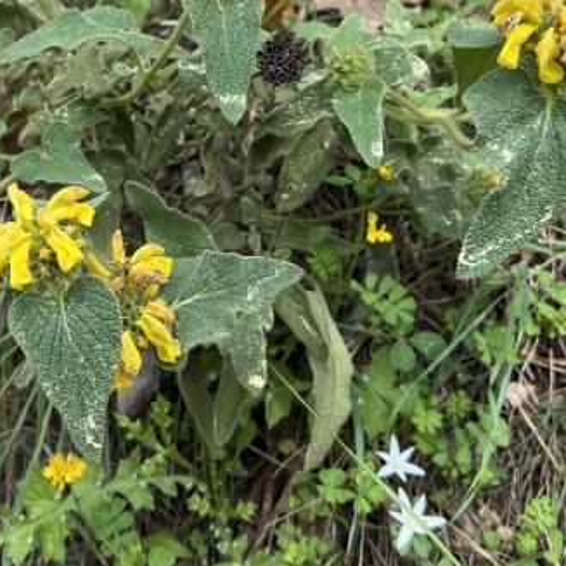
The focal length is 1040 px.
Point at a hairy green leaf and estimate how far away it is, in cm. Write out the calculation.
Position in the image: (533, 161)
Endpoints: (476, 276), (565, 96)
Span in the image = √((565 − 476)² + (276 − 96)²) = 201 px
Physical span ≈ 9.2 cm
Distance = focal length × physical span ÷ span in the image = 1040 × 9.2 ÷ 201 = 47.6 cm
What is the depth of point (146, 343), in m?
0.509
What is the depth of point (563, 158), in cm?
47.9
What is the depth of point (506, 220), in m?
0.472
